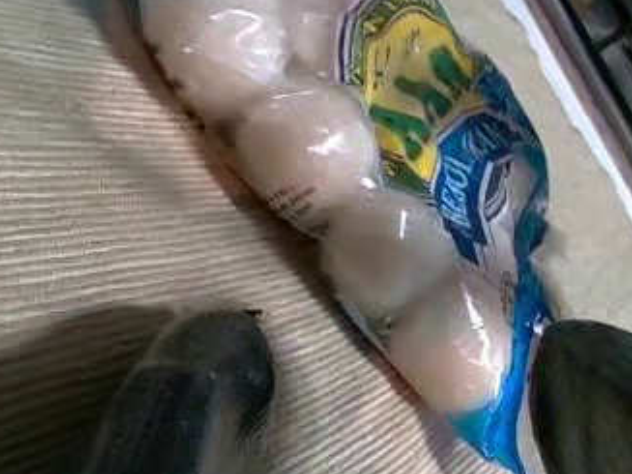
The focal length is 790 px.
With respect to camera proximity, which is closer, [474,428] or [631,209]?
[474,428]

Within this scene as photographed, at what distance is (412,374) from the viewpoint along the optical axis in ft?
0.450

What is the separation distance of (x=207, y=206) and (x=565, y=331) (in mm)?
61

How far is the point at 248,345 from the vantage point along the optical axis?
0.096 m

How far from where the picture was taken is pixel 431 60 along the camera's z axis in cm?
18.2

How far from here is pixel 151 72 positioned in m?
0.132

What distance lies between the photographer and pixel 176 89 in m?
0.131

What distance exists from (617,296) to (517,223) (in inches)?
4.52

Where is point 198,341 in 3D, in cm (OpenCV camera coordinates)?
(-1.4, 1.2, 9.1)

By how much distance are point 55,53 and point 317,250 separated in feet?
0.180

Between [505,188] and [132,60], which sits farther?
[505,188]

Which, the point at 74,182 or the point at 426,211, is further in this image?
the point at 426,211

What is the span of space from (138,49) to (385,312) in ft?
0.200

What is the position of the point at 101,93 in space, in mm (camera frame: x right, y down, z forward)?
(-33, -22, 120)

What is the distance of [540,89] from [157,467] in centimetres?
31.5

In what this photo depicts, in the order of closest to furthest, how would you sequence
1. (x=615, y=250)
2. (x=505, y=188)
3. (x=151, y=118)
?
1. (x=151, y=118)
2. (x=505, y=188)
3. (x=615, y=250)

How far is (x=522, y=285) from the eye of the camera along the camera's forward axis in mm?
171

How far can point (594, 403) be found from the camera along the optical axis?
0.262 feet

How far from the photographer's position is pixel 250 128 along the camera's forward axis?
12.7 centimetres

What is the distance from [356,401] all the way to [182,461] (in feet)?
0.213

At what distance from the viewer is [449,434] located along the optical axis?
0.146 meters

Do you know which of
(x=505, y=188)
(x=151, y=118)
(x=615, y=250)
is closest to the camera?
(x=151, y=118)

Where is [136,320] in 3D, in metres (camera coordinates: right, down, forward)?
(-0.024, 0.011, 0.103)
